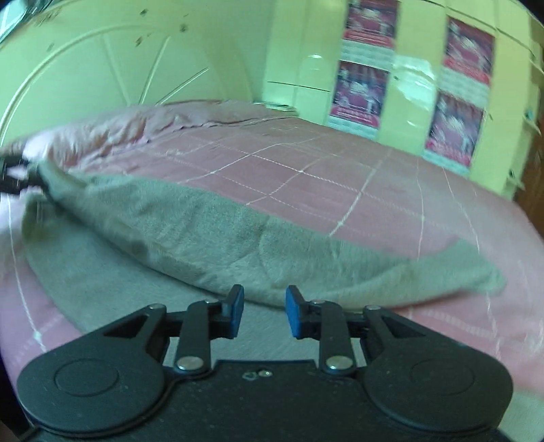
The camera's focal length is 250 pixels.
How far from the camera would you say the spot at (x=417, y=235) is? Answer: The spot at (x=417, y=235) sits about 419 mm away.
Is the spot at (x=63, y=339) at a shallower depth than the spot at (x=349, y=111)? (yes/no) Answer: Yes.
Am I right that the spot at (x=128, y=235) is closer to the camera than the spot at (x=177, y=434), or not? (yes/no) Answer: No.
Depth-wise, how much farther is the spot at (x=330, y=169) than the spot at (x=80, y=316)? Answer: 444 mm, approximately.
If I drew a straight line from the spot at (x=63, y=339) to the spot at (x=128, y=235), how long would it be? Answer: Best guess: 133 mm.
